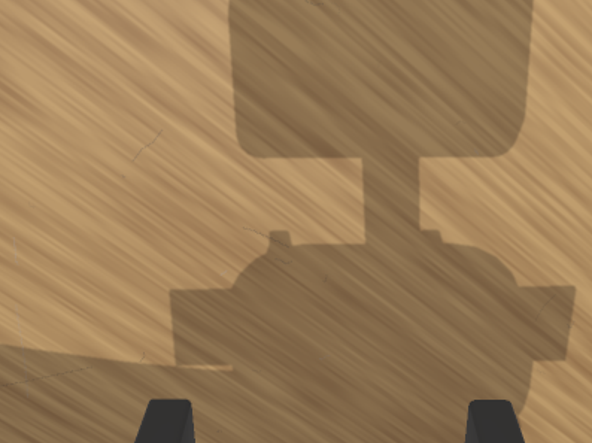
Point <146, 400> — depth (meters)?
0.233
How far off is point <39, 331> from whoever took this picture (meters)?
0.224
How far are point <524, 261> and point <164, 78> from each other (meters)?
0.113
